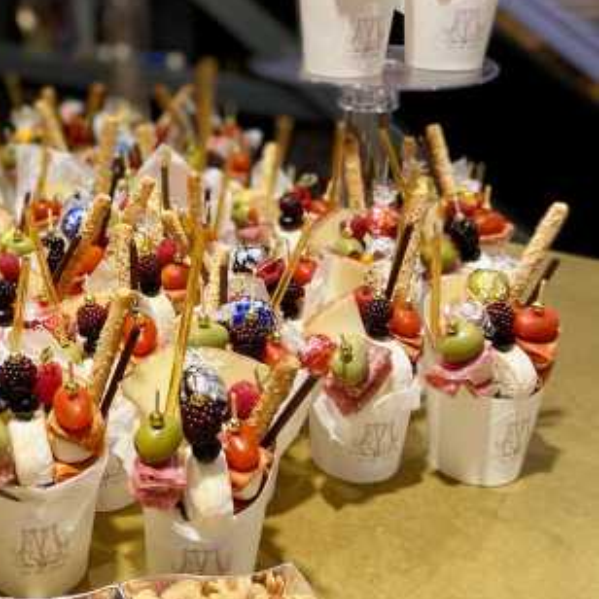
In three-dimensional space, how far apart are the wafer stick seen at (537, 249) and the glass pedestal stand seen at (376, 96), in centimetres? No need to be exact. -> Approximately 21 centimetres.
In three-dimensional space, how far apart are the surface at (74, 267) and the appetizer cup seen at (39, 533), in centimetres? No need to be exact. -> Approximately 21 centimetres.
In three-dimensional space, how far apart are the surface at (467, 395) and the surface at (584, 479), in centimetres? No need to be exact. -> Approximately 11 centimetres.
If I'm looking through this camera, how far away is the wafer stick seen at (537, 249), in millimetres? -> Approximately 1035 millimetres.
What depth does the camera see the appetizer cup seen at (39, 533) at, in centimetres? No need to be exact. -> Approximately 93 centimetres.
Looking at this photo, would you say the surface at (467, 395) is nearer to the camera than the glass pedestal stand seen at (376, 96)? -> Yes.
